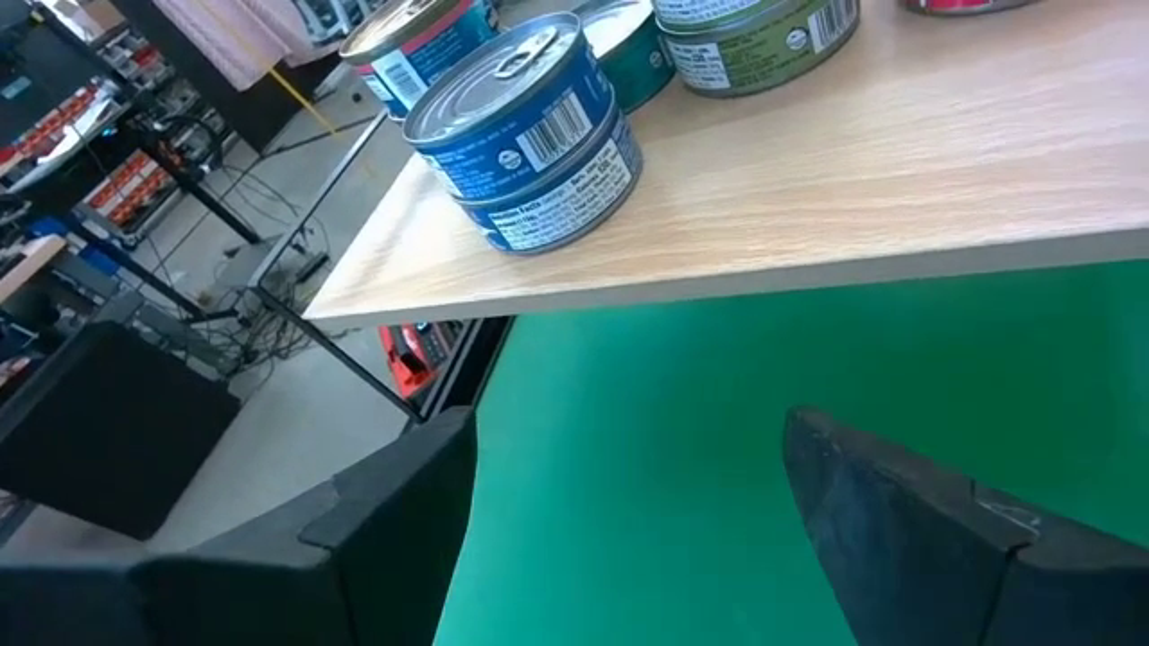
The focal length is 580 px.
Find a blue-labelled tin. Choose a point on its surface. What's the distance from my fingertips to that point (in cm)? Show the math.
Where the fingertips would meet: pixel (633, 430), depth ≈ 11.0 cm
Blue-labelled tin: pixel (523, 130), depth ≈ 21.3 cm
Forward = object depth − fingertip depth = 21.3 − 11.0 = 10.3 cm
Right of the fingertips ≈ -3.1 cm
Down from the fingertips ≈ -9.2 cm
Total distance = √(forward² + right² + down²) = √(10.3² + (-3.1)² + (-9.2)²) = 14.2 cm
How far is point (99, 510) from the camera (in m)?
1.971
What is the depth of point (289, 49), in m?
4.256
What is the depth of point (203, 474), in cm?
222.1
